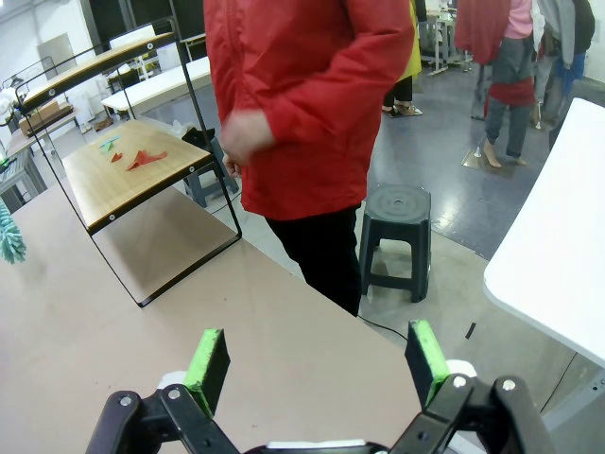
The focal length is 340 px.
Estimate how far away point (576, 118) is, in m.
0.778
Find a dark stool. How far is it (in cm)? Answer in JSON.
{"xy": [398, 210], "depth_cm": 128.5}
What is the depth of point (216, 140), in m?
2.206
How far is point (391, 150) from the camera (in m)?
2.509
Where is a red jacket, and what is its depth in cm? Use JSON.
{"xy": [316, 63], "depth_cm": 48.3}
